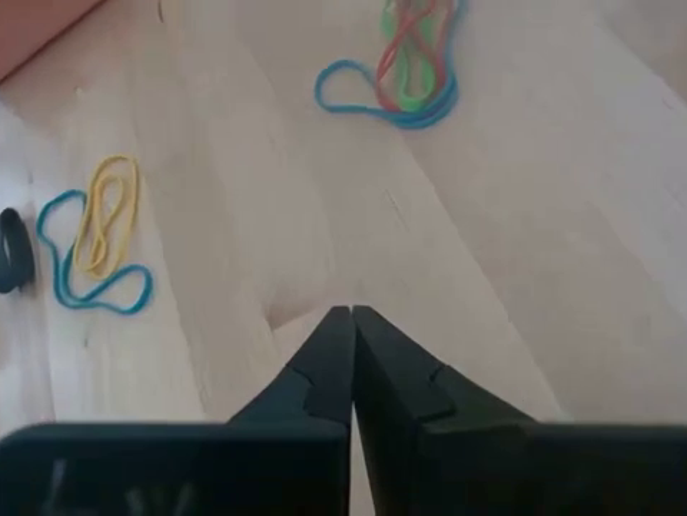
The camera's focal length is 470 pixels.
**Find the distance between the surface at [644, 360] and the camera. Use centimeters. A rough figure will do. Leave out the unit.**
16

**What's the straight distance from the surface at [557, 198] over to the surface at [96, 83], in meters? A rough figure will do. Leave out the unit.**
0.31

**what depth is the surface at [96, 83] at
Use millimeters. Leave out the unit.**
322

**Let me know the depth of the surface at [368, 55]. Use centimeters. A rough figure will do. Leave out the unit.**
24

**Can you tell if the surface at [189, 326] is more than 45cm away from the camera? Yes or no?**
No

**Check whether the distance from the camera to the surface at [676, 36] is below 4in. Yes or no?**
No

